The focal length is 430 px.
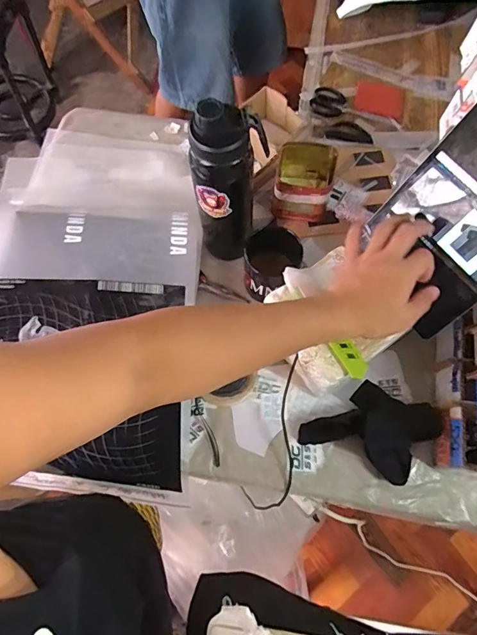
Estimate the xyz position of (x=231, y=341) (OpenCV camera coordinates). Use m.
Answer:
(-0.007, 0.022, 0.391)

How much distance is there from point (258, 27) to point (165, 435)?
3.936ft

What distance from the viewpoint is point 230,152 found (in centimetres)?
46.4

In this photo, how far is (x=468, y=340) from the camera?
55.9 cm

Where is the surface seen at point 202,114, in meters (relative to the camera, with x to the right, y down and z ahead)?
(-0.037, -0.211, 0.443)

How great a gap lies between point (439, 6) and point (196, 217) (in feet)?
2.46

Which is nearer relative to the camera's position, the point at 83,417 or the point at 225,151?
the point at 83,417

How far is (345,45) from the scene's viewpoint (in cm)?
92.4

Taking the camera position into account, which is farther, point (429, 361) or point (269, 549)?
point (269, 549)

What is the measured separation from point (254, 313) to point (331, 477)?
29.6cm

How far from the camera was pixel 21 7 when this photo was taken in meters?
1.45

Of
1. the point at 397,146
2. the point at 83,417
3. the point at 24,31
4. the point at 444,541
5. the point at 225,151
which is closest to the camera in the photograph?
the point at 83,417

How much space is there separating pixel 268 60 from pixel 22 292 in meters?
1.11

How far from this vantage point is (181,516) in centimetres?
87.2

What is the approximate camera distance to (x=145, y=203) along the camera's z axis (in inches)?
27.95

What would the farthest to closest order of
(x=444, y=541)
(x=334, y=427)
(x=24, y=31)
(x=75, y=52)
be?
(x=75, y=52), (x=24, y=31), (x=444, y=541), (x=334, y=427)

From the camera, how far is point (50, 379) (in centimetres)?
26.4

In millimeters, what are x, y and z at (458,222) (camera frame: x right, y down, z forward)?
(254, -110, 493)

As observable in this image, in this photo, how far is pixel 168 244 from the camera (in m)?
0.62

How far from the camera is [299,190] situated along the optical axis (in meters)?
0.63

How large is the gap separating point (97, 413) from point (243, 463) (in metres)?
0.33

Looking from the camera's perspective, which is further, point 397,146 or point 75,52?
point 75,52

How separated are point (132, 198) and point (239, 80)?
2.889ft
